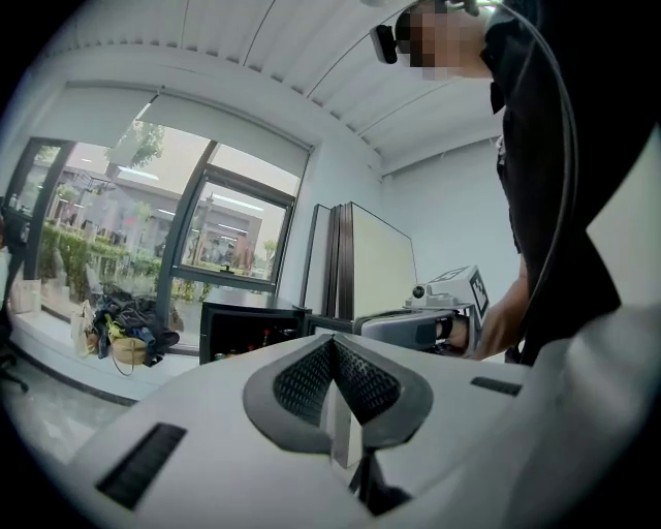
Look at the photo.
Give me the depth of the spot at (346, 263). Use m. Approximately 0.994 m.
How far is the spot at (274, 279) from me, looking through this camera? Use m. About 1.359 m.
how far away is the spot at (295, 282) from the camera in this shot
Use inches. Approximately 46.1 in.
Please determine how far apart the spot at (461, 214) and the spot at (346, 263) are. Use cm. My estimate is 126.5 cm.
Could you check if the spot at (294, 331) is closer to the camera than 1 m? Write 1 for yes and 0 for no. 1
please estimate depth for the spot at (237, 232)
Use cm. Maybe 121.0 cm.
